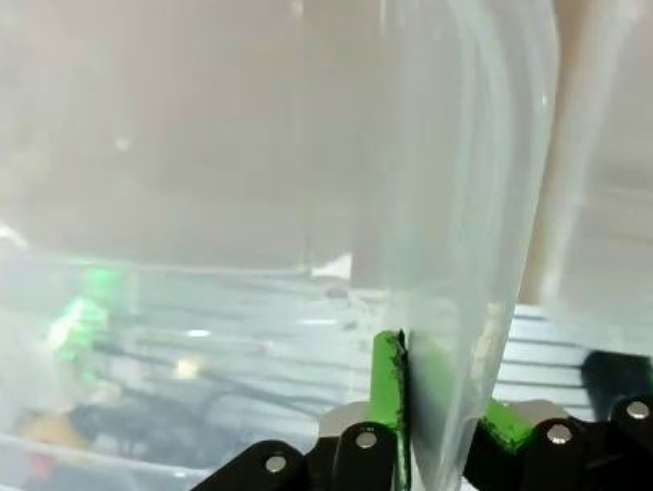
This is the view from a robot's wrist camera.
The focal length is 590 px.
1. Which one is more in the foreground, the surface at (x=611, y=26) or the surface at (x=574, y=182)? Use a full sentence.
Looking at the surface at (x=611, y=26) and the surface at (x=574, y=182), the camera sits closer to the surface at (x=611, y=26).
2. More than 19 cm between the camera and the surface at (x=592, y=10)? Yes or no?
yes
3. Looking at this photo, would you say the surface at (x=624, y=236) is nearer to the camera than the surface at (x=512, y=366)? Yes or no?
yes
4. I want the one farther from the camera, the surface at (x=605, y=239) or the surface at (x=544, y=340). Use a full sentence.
Between the surface at (x=605, y=239) and the surface at (x=544, y=340), the more distant from the lens is the surface at (x=544, y=340).
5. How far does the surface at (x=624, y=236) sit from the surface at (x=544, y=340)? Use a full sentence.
From the surface at (x=544, y=340) to the surface at (x=624, y=236) it is 26.0 cm.
